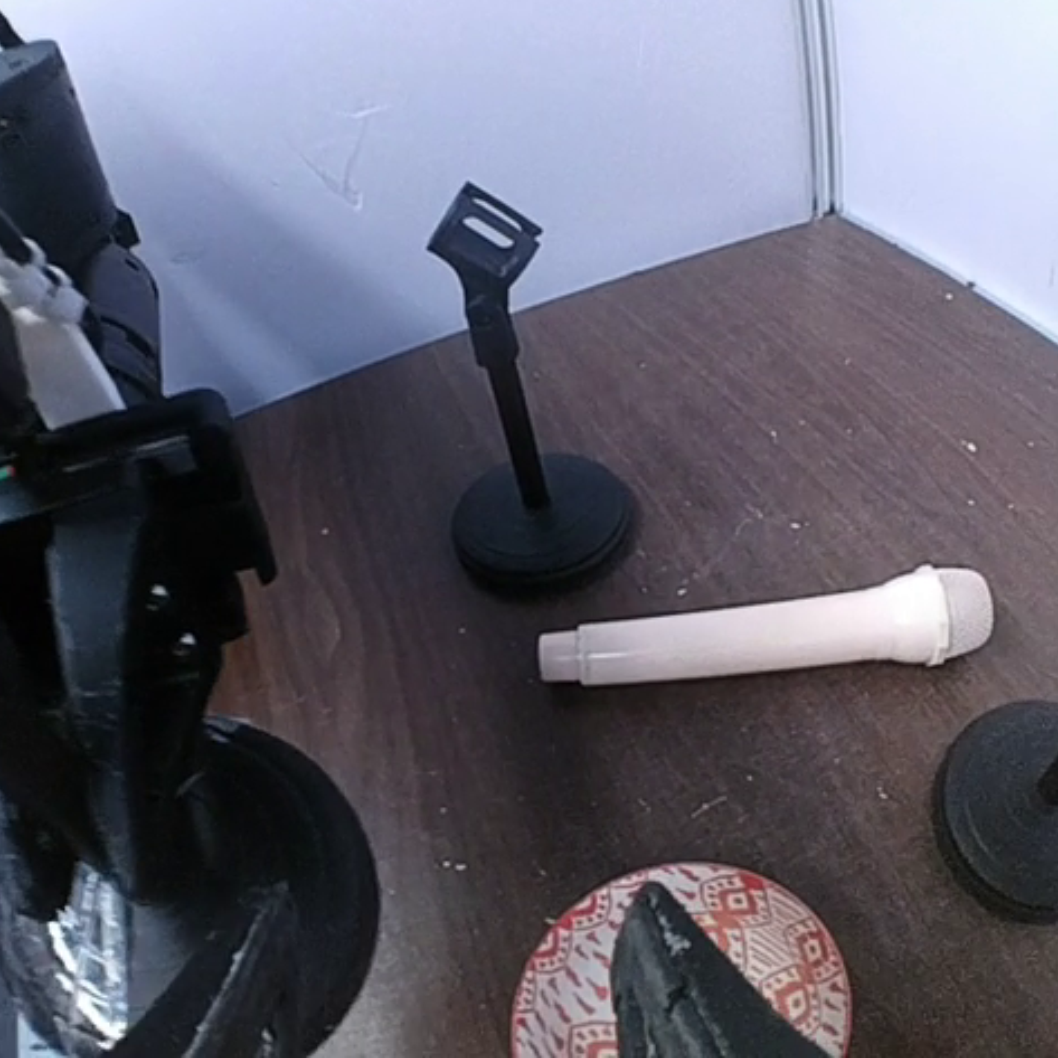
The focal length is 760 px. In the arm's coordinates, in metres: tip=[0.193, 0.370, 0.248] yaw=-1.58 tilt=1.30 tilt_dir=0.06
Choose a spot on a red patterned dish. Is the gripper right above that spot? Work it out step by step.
Red patterned dish: pixel (761, 924)
Where the gripper would land: below the image
Gap right in the image ≈ 0.074 m
Gap up in the image ≈ 0.050 m
Image right, in the arm's axes = (cos(yaw), sin(yaw)) = (cos(-1.58), sin(-1.58)) = (-0.009, -1.000)
Image up, in the arm's axes = (-sin(yaw), cos(yaw)) = (1.000, -0.009)
Move = gap right · image right + gap up · image up = 0.074 · (-0.009, -1.000) + 0.050 · (1.000, -0.009) = (0.049, -0.074) m
Goal = tip + move = (0.193, 0.370) + (0.049, -0.074) = (0.242, 0.296) m
Distance to move = √(0.049² + (-0.074)²) = 0.089 m
Lined up (within 0.02 m)? 0.089 ≥ 0.02, so no
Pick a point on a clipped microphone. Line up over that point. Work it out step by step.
Clipped microphone: pixel (927, 616)
Where the gripper would land: below the image
Gap right in the image ≈ 0.187 m
Gap up in the image ≈ 0.169 m
Image right, in the arm's axes = (cos(yaw), sin(yaw)) = (cos(-1.58), sin(-1.58)) = (-0.009, -1.000)
Image up, in the arm's axes = (-sin(yaw), cos(yaw)) = (1.000, -0.009)
Move = gap right · image right + gap up · image up = 0.187 · (-0.009, -1.000) + 0.169 · (1.000, -0.009) = (0.167, -0.189) m
Goal = tip + move = (0.193, 0.370) + (0.167, -0.189) = (0.360, 0.181) m
Distance to move = √(0.167² + (-0.189)²) = 0.252 m
Already lined up (within 0.02 m)? 0.252 ≥ 0.02, so no
